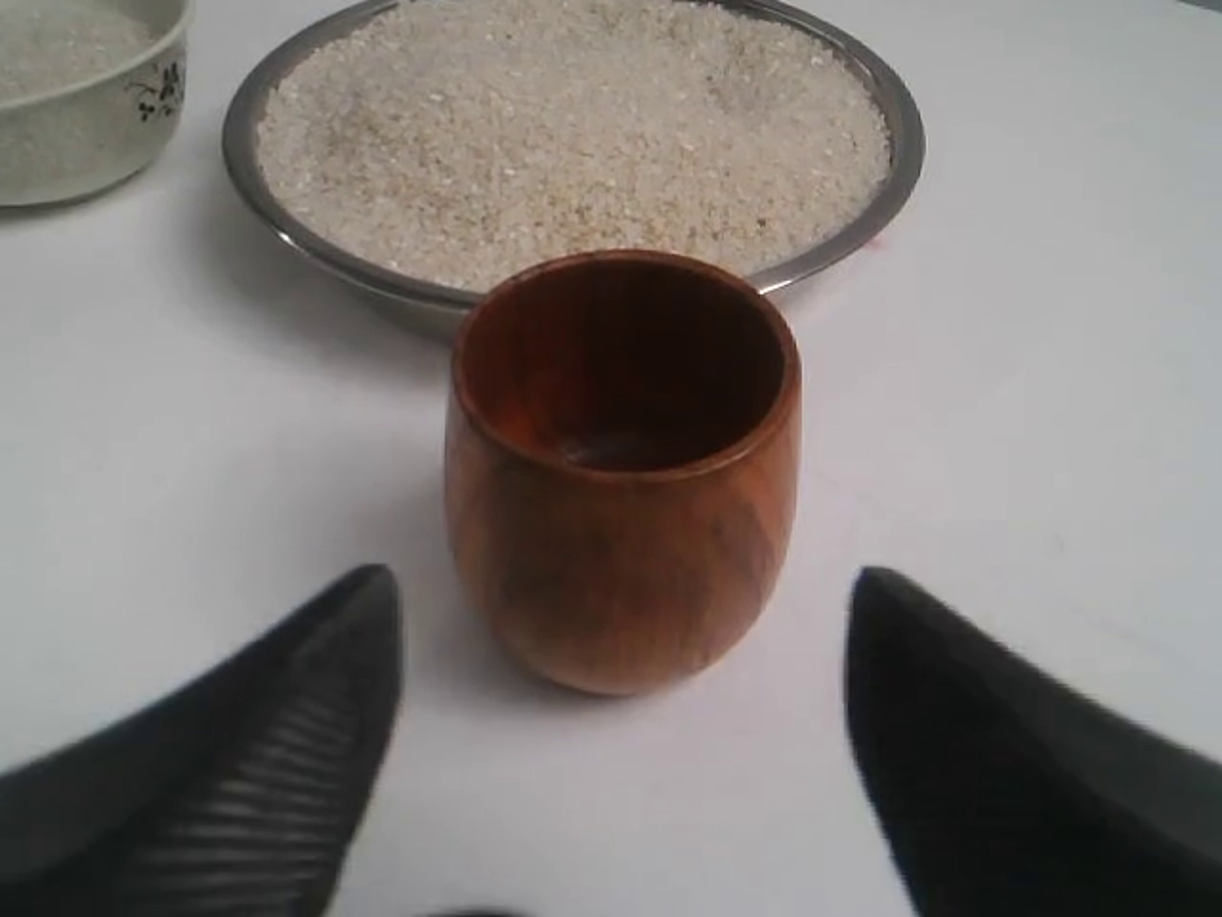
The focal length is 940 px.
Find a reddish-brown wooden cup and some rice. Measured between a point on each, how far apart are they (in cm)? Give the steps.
Reddish-brown wooden cup: at (625, 411), depth ≈ 23.0 cm
Rice: at (464, 142), depth ≈ 30.2 cm
Difference in the image plane ≈ 10.0 cm
Depth difference = 30.2 − 23.0 = 7.2 cm
Straight-line distance = √(difference in the image plane² + depth difference²) = √(10.0² + 7.2²) = 12.3 cm
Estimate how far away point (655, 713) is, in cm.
21.3
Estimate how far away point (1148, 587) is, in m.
0.24
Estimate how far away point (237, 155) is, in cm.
30.6
